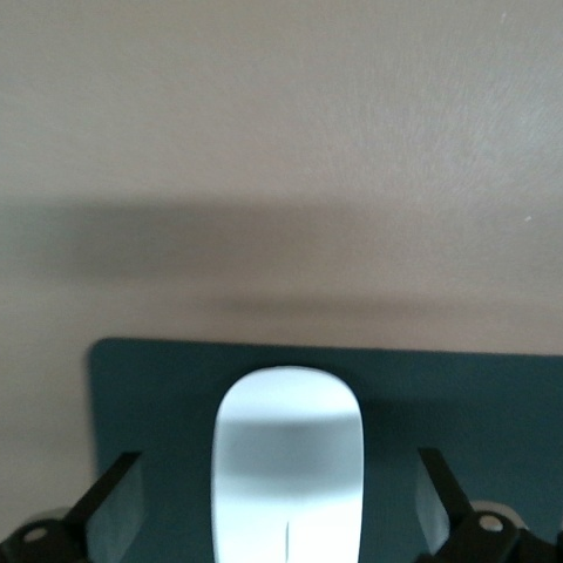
**Camera distance of the mouse? No need to be exact.**
18 cm.

